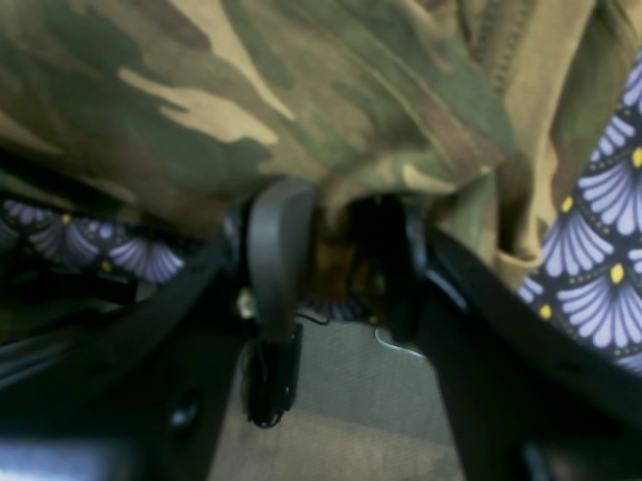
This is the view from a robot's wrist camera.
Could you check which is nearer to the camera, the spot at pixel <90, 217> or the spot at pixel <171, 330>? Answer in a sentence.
Measured from the camera, the closer of the spot at pixel <90, 217> and the spot at pixel <171, 330> is the spot at pixel <171, 330>.
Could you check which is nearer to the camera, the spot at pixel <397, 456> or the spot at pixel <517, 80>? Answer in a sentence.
Measured from the camera, the closer of the spot at pixel <397, 456> and the spot at pixel <517, 80> is the spot at pixel <517, 80>.
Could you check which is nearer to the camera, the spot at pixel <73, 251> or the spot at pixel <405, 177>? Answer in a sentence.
Measured from the camera, the closer of the spot at pixel <73, 251> and the spot at pixel <405, 177> is the spot at pixel <405, 177>.
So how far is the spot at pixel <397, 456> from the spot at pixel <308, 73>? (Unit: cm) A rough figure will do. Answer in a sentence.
The real-world distance between the spot at pixel <397, 456> and the spot at pixel <308, 73> is approximately 103cm.
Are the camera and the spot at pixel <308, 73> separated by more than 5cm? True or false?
True
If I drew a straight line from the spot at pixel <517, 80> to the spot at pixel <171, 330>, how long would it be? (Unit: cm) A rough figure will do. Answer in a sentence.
The estimated distance from the spot at pixel <171, 330> to the spot at pixel <517, 80> is 10cm.
